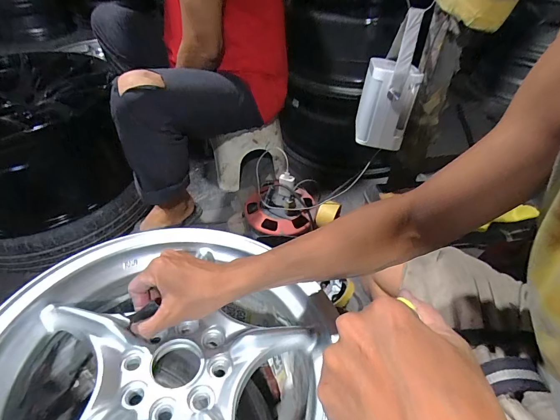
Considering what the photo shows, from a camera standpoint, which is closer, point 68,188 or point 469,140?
point 68,188

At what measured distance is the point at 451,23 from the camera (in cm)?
58.7

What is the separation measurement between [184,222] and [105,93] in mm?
391

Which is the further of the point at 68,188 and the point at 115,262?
the point at 68,188

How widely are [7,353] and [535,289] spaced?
1.789 feet

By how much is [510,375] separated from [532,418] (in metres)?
0.044

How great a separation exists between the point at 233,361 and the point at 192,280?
4.29 inches

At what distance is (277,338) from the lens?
1.304 ft

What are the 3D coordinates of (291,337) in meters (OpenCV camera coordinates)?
(0.015, 0.164, 0.410)

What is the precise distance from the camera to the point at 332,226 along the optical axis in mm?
397

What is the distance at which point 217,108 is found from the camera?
0.727 meters

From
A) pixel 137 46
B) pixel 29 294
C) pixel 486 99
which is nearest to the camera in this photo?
pixel 29 294

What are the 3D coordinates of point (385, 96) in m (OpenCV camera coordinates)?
(0.212, -0.227, 0.640)

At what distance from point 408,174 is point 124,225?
76.3cm

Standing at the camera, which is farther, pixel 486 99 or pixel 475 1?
pixel 486 99

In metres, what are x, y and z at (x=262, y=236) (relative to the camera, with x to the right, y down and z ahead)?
(-0.046, 0.069, 0.841)

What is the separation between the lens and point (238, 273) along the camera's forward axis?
37.1 cm

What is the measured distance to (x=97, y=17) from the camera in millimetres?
841

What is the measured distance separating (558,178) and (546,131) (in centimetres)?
3.8

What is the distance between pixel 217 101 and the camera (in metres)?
0.712

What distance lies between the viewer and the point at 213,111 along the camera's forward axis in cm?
72.3

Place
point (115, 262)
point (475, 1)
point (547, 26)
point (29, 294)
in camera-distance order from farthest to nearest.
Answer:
point (547, 26), point (475, 1), point (115, 262), point (29, 294)

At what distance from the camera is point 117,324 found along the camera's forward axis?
377 millimetres
